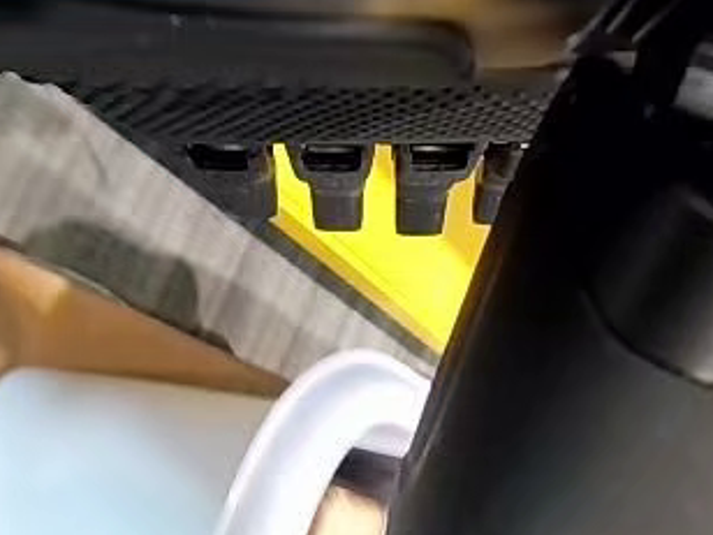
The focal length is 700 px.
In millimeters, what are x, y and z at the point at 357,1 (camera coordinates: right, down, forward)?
(0, -20, 53)

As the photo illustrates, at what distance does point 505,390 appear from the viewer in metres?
0.06

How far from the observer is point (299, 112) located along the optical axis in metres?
0.09

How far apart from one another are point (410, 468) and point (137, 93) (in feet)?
0.18

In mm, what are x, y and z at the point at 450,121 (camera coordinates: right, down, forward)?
(12, -19, 90)

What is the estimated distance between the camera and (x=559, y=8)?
2.04 inches

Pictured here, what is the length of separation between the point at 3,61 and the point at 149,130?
0.115 ft

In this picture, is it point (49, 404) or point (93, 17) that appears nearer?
point (93, 17)

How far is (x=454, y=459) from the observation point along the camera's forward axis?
0.221 feet

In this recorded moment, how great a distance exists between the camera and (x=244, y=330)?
860 mm

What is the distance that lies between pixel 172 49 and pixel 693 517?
0.06 metres

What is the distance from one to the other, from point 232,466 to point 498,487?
25.3 cm

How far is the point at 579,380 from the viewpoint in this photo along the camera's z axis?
55 millimetres

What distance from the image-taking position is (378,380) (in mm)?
332

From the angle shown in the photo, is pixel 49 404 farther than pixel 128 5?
Yes

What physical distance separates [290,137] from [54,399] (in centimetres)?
37.5

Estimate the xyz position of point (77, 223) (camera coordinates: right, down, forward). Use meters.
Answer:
(-0.263, -0.041, 0.678)

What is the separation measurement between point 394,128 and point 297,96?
15mm

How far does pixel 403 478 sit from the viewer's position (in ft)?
0.25

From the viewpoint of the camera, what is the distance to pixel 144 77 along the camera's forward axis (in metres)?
0.07
